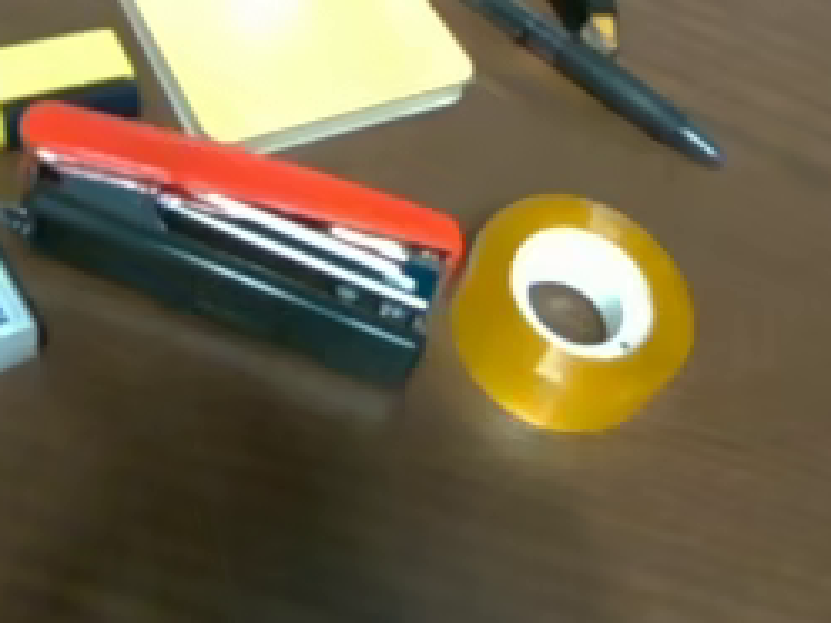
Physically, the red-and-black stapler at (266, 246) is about 9.5 centimetres in length.
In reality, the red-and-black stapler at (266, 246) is 3.7 centimetres wide.
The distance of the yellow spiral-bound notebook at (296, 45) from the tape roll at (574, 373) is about 11.5 centimetres.
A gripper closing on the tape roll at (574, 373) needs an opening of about 5.4 centimetres.
